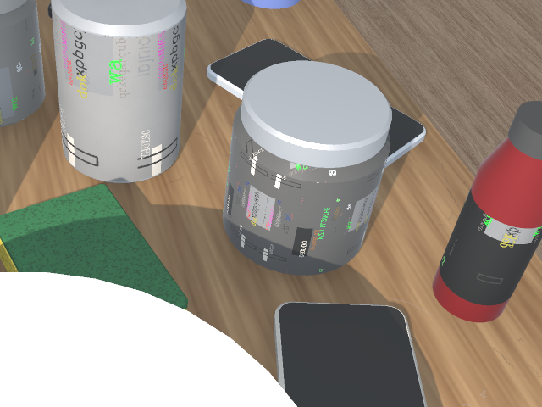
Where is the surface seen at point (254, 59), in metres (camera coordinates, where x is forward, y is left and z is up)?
(0.571, 0.013, 0.110)

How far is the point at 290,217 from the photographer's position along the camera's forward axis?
1.271 feet

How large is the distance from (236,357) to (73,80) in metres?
0.233

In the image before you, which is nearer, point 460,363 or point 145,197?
point 460,363

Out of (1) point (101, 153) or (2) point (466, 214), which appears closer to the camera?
(2) point (466, 214)

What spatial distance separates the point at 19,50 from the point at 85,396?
0.811 feet

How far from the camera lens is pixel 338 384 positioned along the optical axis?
1.192ft

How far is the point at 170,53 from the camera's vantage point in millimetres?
414

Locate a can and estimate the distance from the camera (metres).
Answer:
(119, 85), 0.409 metres

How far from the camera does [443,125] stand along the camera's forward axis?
207.5 centimetres

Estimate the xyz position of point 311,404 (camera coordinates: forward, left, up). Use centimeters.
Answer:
(35.3, -1.9, -9.5)

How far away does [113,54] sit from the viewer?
1.297 feet

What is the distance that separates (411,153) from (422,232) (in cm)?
7.9

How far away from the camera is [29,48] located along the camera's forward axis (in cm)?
46.3

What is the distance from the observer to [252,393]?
24.3cm

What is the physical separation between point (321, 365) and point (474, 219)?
107 mm

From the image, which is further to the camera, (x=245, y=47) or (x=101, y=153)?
(x=245, y=47)

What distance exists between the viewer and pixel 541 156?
343 millimetres
